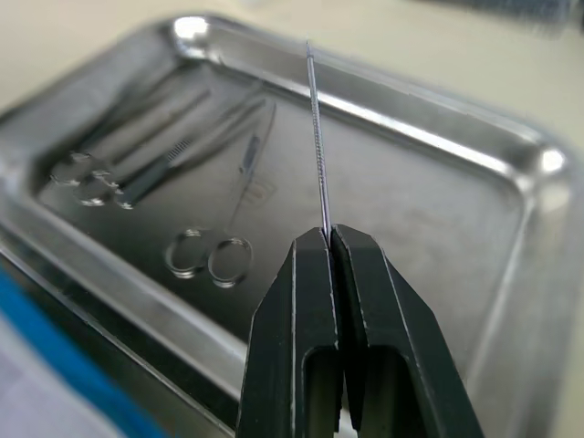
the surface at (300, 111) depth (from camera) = 9.7 in
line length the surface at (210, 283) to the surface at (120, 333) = 1.7 in
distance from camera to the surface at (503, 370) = 5.7 in
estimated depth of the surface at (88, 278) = 6.0 in
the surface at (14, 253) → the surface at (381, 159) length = 7.9 in
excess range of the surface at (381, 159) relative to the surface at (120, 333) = 3.1 in
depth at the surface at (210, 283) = 6.5 in
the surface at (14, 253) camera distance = 6.5 in
